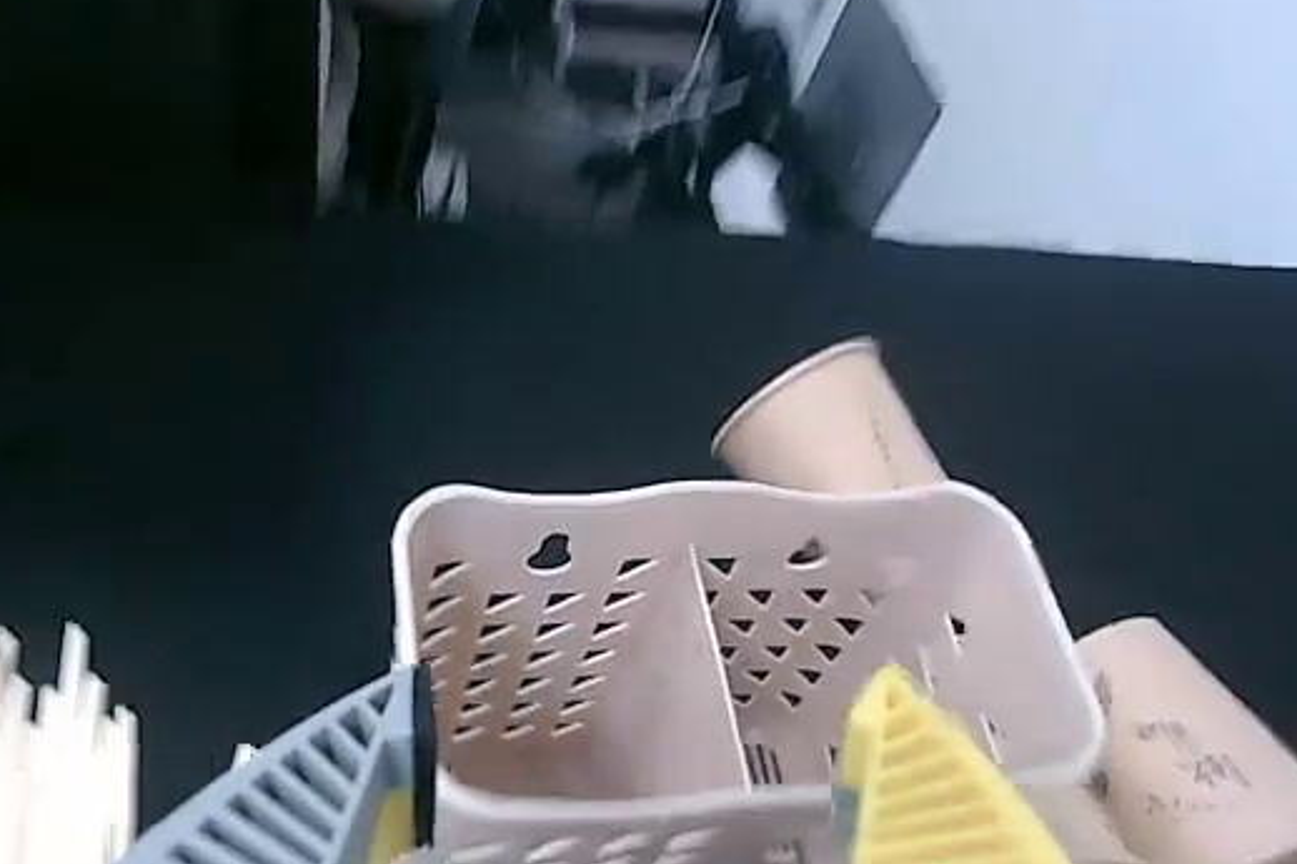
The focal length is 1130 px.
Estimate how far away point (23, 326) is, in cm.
47.4
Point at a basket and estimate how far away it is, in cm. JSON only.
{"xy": [647, 654], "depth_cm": 34.1}
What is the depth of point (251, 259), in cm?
51.2
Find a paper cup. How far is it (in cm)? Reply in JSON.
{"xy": [1208, 797], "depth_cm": 34.8}
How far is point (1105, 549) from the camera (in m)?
0.48
